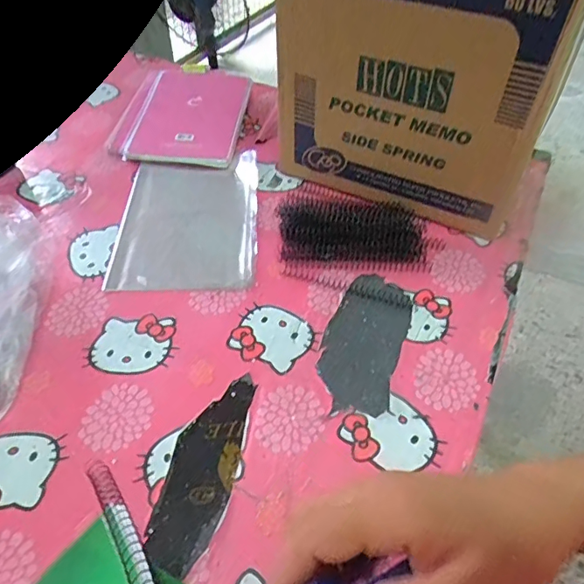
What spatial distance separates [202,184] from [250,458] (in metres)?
0.40

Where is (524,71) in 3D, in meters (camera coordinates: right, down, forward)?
(0.213, -0.203, 0.455)

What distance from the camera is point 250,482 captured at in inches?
16.34

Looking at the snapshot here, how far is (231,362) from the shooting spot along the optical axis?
1.620 feet

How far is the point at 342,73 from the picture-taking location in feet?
1.79

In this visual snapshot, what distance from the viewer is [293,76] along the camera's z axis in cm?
58.0

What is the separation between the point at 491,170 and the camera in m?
0.54

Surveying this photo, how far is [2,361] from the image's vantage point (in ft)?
1.52

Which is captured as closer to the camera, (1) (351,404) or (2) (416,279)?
(1) (351,404)

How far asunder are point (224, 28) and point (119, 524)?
6.927ft

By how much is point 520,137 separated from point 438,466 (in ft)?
1.10

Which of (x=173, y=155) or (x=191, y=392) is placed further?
(x=173, y=155)

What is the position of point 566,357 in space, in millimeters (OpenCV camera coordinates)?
(845, 201, 1525)

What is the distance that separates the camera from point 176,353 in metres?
0.50

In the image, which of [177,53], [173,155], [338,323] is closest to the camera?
[338,323]

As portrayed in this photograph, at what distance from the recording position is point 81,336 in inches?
20.24

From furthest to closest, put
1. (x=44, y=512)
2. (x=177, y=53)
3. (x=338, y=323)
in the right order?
1. (x=177, y=53)
2. (x=338, y=323)
3. (x=44, y=512)

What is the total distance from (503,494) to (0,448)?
16.35 inches

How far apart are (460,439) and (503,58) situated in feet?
1.14

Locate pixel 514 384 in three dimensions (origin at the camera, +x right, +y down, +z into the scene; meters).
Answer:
(0.652, 0.270, 1.450)

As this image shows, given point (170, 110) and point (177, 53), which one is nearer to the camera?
point (170, 110)

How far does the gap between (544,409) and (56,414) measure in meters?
1.35

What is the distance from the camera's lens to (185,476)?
418 mm
